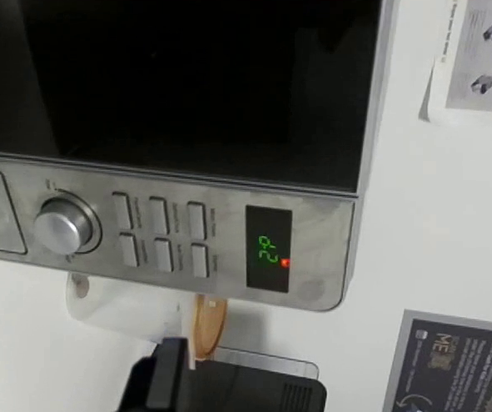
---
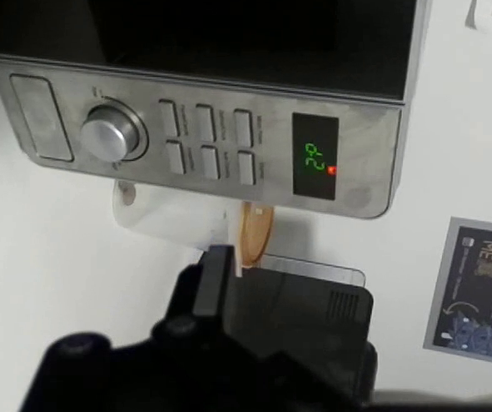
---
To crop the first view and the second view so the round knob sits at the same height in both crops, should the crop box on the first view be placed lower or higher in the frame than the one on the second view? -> lower
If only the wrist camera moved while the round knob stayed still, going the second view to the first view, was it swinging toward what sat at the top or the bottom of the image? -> the top
